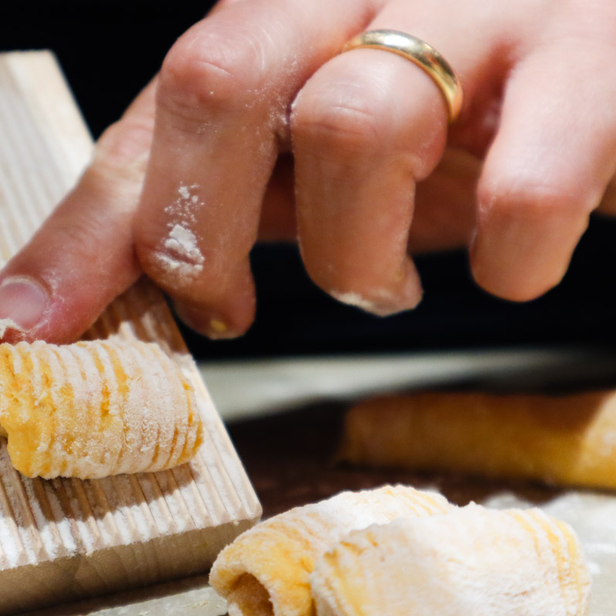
Query: Which lies at the greater depth: the dough roll at (81, 406) or the spot at pixel (131, 219)?
Result: The spot at pixel (131, 219) lies farther out.
Query: Can you tell how far the gold wedding ring at (417, 58) is from the camera? Report lengths in mm.
Result: Roughly 208mm from the viewpoint.
Query: Is the spot at pixel (542, 463) nearer the camera than the spot at pixel (448, 211) is? (Y/N)
Result: Y
Query: please estimate depth for the spot at pixel (510, 431)
Report lengths in mm.
Result: Close to 250mm.
Query: Say how far the spot at pixel (542, 463) is from the gold wedding ring at (417, 58). Report lengths in mm.
Result: About 86mm apart.
